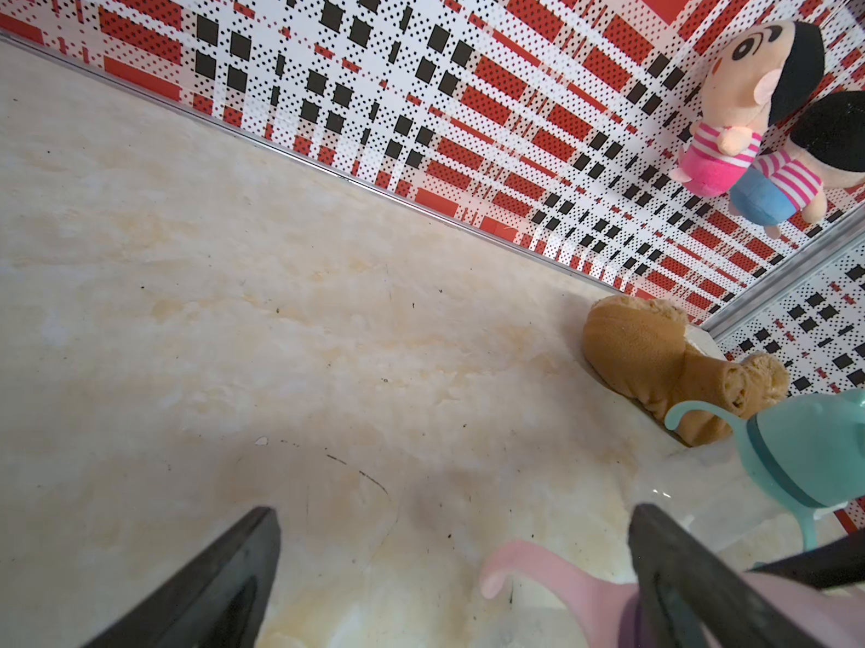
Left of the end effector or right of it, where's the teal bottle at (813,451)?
To reach the teal bottle at (813,451), the hand has to go right.
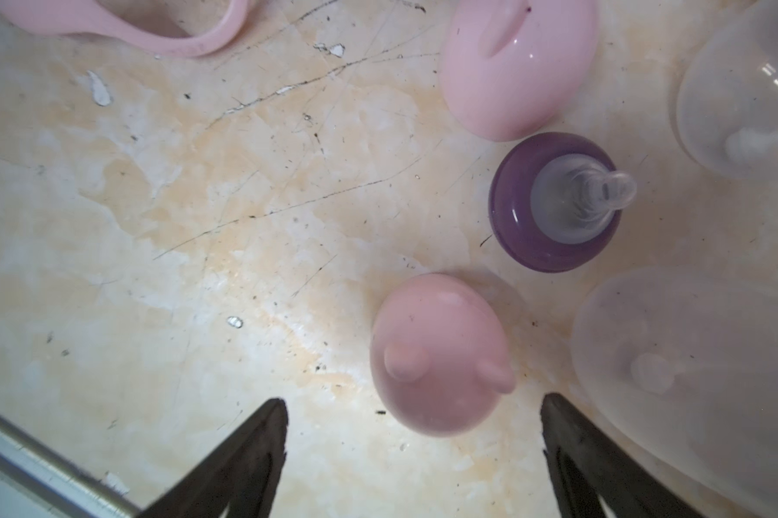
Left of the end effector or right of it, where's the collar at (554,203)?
To reach the collar at (554,203), the hand has to go right.
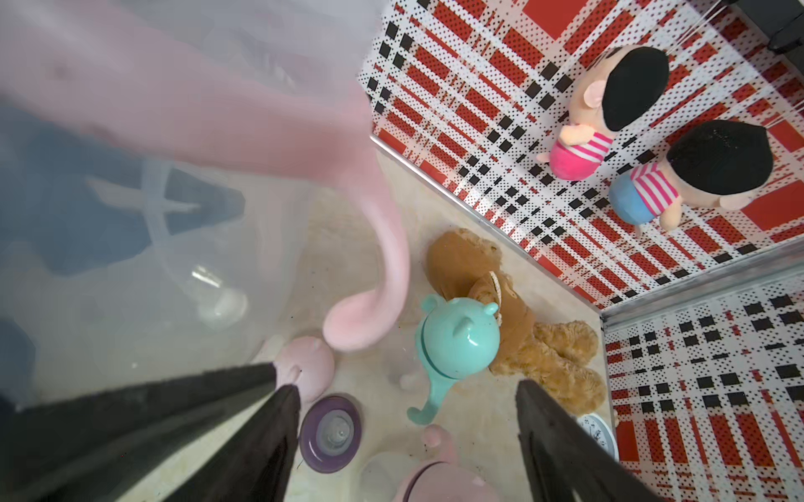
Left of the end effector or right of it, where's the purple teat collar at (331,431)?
To reach the purple teat collar at (331,431), the hand has to go left.
